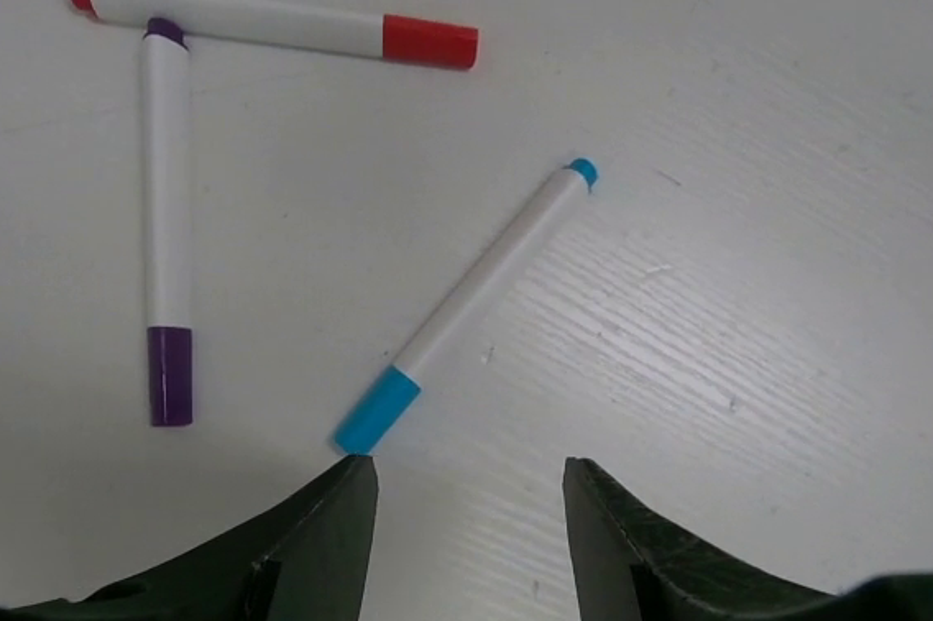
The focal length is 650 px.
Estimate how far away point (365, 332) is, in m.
0.207
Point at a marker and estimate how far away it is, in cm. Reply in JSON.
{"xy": [551, 206], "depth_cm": 21.2}
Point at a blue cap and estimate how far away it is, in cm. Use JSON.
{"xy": [395, 391], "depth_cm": 19.9}
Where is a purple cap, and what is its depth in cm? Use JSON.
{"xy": [168, 342], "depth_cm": 19.1}
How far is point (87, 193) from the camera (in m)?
0.194
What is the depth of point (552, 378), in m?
0.215
